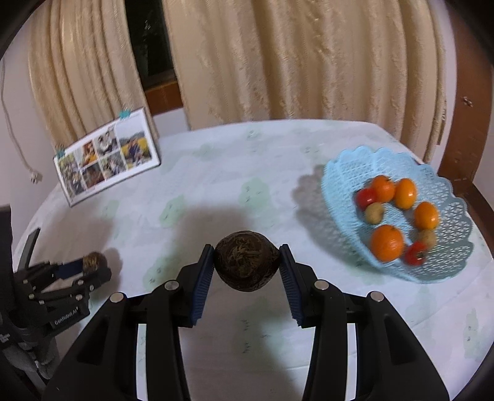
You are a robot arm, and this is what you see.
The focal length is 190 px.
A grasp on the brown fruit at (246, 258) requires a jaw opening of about 3.8 cm.
